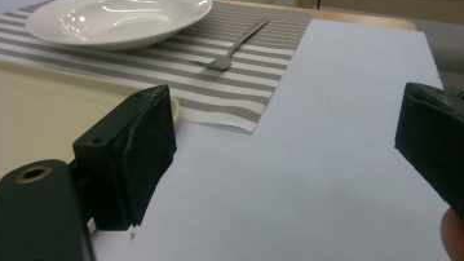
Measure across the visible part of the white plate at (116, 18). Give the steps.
Actual span ≈ 20.2 cm
Edges: (30, 16), (203, 16)
Span in pixels = 203 - 30 = 173 px
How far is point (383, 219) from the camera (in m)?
0.17
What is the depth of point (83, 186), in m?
0.07
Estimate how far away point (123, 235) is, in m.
0.16
